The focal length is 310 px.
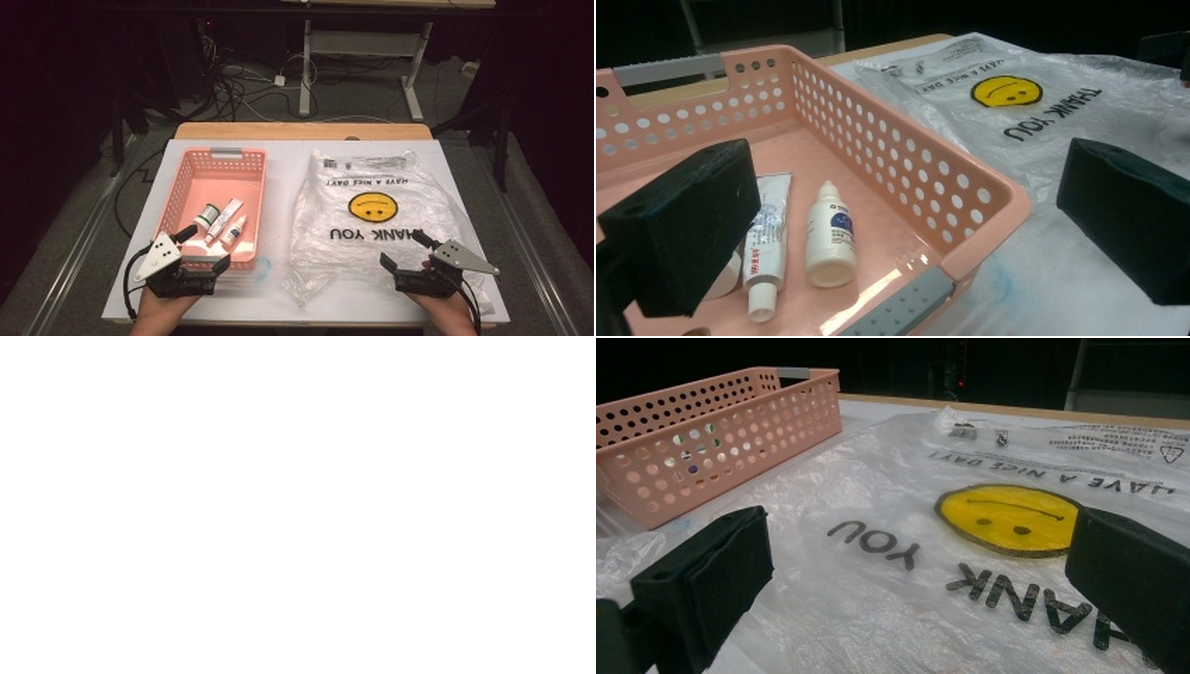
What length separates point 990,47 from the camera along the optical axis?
60.7 cm

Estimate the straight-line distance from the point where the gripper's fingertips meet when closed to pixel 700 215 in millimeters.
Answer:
66

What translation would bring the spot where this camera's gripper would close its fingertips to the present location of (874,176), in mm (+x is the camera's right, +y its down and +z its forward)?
(-21, 11, 145)

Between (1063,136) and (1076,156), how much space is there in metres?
0.303

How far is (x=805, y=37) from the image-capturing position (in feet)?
5.635

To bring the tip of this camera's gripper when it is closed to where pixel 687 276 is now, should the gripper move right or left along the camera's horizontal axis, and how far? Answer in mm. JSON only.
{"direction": "left", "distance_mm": 44}

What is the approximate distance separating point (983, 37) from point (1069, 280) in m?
0.584

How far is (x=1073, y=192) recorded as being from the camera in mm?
80

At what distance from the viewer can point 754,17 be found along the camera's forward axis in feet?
4.963

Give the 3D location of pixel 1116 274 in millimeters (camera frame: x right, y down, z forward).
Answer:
(154, 74, 208)

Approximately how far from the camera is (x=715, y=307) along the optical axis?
17.8 cm

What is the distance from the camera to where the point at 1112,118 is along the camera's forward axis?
1.249 ft

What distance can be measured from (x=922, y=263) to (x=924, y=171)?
6.4 centimetres

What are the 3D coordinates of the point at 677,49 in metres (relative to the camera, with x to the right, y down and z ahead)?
(-0.992, -0.547, 1.388)

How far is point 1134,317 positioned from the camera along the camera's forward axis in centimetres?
18.5

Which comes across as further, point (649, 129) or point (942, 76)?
point (942, 76)

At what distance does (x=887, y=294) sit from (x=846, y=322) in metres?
0.029

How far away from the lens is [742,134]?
1.055 ft

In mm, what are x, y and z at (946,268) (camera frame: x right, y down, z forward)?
(20, 37, 114)

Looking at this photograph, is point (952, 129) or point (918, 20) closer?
point (952, 129)

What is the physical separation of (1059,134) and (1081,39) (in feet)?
1.890

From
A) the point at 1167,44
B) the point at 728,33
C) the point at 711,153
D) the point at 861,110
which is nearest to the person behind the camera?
the point at 711,153

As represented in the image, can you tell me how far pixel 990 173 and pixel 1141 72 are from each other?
0.477 m

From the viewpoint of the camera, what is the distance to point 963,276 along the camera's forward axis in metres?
0.112

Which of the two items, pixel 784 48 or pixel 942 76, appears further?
pixel 942 76

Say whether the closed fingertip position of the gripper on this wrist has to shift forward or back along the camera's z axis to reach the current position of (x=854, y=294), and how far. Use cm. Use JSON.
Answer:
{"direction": "forward", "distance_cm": 8.1}

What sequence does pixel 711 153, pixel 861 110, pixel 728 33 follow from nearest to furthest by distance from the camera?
pixel 711 153 → pixel 861 110 → pixel 728 33
